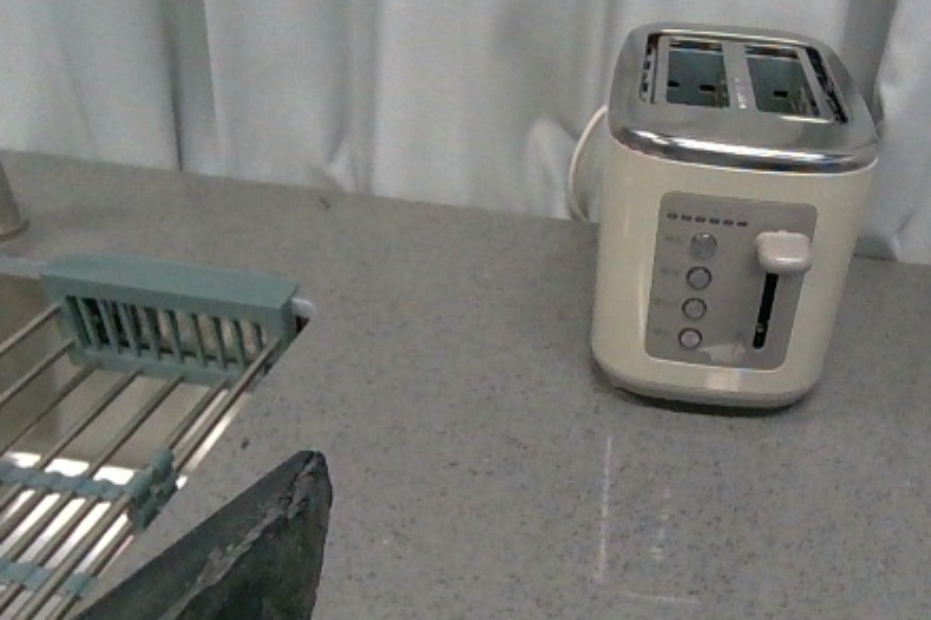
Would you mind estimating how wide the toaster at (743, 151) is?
14.1 cm.
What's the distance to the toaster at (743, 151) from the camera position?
43.4 cm.
